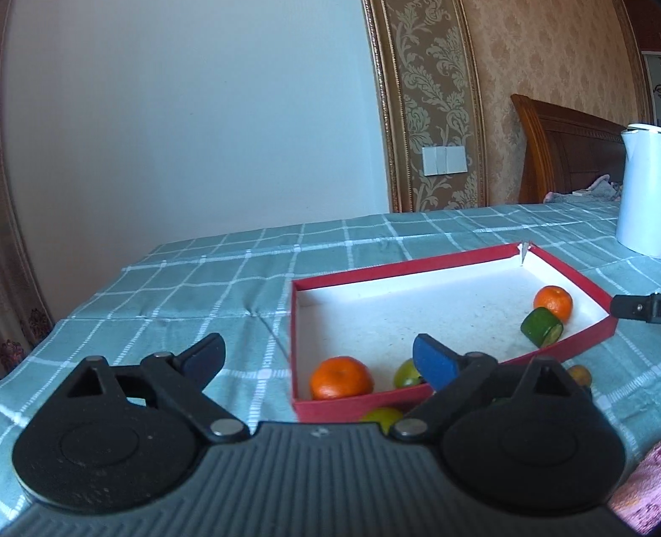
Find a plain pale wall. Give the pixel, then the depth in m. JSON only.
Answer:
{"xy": [193, 119], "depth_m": 0.762}

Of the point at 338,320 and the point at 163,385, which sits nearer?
the point at 163,385

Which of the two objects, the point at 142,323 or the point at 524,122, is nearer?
the point at 142,323

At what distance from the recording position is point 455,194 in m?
0.976

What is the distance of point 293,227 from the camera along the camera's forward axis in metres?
0.708

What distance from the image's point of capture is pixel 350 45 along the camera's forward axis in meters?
0.757

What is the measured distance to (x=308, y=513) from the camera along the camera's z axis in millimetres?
39

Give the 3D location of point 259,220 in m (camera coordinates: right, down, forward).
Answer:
(-0.210, -0.142, 0.902)

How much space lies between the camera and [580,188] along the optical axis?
1.083 m

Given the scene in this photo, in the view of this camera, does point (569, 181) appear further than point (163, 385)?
Yes

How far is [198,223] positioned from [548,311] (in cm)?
87.7

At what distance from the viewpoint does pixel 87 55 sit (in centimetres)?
57.6

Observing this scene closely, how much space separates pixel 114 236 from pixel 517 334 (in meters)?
1.015

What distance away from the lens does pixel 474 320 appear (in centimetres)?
29.8

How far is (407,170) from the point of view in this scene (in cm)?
89.9

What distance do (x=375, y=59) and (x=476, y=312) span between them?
78.3 centimetres

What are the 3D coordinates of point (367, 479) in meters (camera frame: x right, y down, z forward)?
(0.007, 0.038, 0.047)

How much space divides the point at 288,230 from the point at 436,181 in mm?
536
